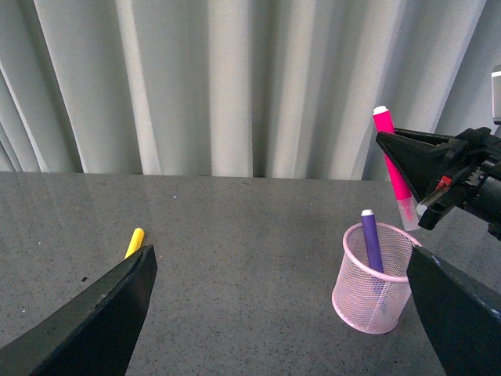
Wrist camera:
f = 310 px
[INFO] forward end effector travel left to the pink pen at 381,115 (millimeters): 202
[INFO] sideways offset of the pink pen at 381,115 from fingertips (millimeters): right by 110
